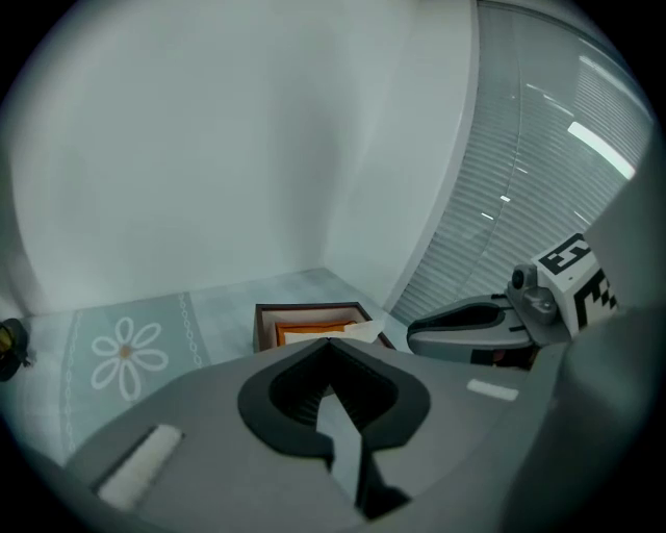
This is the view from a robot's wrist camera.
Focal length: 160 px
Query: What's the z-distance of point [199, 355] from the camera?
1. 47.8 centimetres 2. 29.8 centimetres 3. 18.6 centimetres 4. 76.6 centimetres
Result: 3
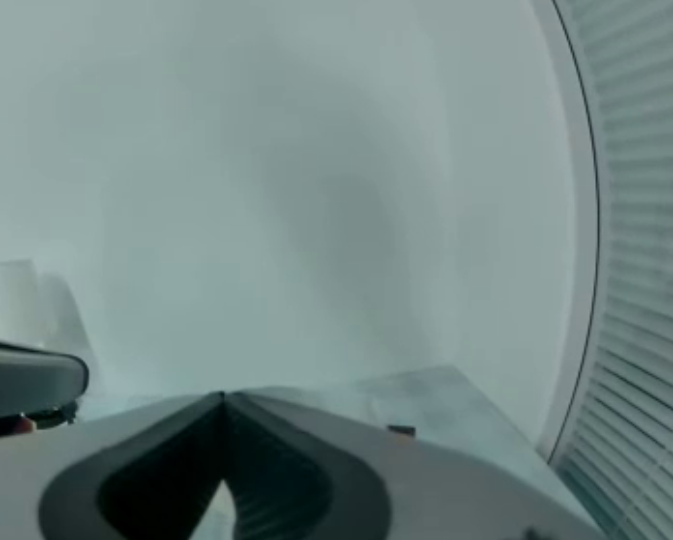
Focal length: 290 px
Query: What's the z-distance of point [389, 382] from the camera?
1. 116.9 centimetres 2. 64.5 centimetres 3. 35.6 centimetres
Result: 2
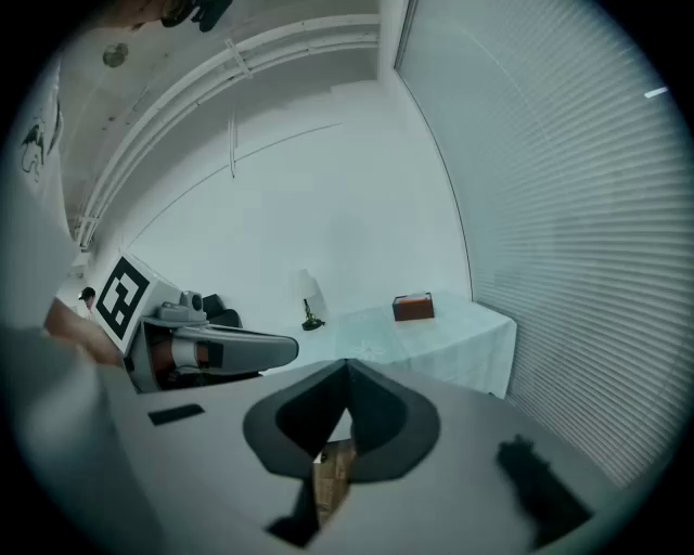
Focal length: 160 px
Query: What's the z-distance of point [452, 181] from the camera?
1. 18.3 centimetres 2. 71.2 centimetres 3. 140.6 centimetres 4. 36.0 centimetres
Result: 2
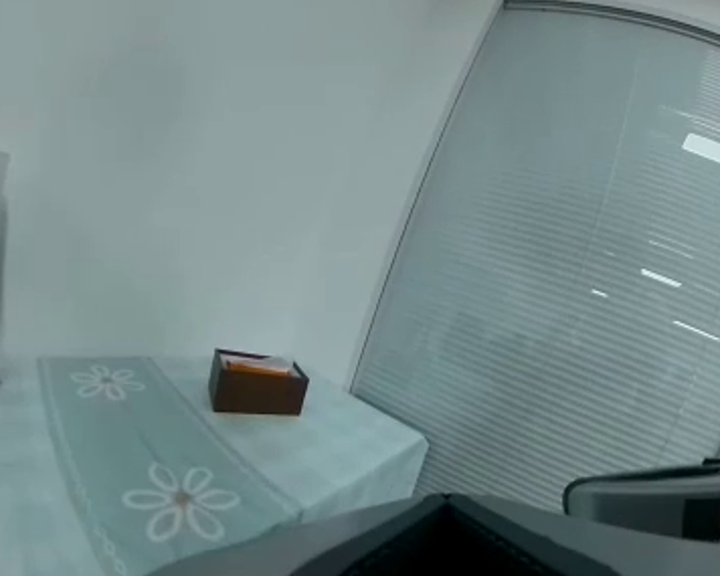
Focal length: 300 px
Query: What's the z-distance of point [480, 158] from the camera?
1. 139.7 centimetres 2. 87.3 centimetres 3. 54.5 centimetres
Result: 2
